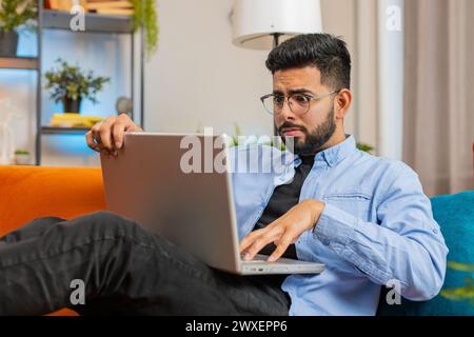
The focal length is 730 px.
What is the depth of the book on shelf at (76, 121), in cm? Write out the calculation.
Opposite edges: (51, 117), (102, 119)
Actual span ≈ 25.3 cm
Span in pixels = sqrt((102 - 51)^2 + (119 - 117)^2) = 51 px
Depth = focal length * actual span / span in pixels = 730 * 25.3 / 51 = 362.1 cm
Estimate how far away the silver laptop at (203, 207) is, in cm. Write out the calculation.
Opposite edges: (102, 153), (321, 271)
Actual span ≈ 42.1 cm
Span in pixels = sqrt((321 - 102)^2 + (271 - 153)^2) = 249 px
Depth = focal length * actual span / span in pixels = 730 * 42.1 / 249 = 123.4 cm
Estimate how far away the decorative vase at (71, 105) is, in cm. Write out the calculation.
Opposite edges: (61, 101), (81, 101)
Actual span ≈ 9.9 cm
Span in pixels = 81 - 61 = 20 px
Depth = focal length * actual span / span in pixels = 730 * 9.9 / 20 = 361.4 cm
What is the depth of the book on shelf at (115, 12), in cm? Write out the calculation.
Opposite edges: (96, 10), (133, 12)
Actual span ≈ 18.2 cm
Span in pixels = sqrt((133 - 96)^2 + (12 - 10)^2) = 37 px
Depth = focal length * actual span / span in pixels = 730 * 18.2 / 37 = 359.1 cm
